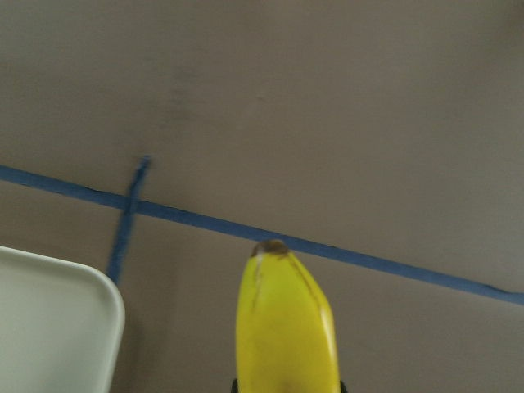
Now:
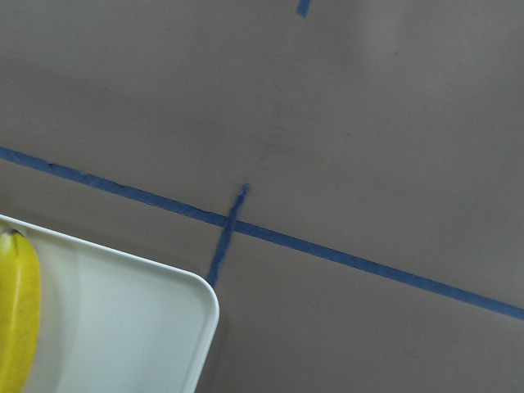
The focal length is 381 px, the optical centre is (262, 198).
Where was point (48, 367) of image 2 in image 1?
out of view
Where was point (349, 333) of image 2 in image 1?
hidden
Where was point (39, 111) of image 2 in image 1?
out of view
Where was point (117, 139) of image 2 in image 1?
out of view
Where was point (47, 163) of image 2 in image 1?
out of view
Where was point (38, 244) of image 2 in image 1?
out of view
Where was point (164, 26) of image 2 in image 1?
out of view
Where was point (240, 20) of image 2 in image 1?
out of view
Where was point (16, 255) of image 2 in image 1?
out of view
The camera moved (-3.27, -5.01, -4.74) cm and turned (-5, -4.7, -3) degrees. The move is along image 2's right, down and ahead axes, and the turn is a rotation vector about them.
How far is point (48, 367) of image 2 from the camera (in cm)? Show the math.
In image 1: out of view, so can't triangulate
Depth ≈ 30.7 cm
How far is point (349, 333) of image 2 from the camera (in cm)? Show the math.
In image 1: hidden, so can't triangulate
Depth ≈ 32.7 cm
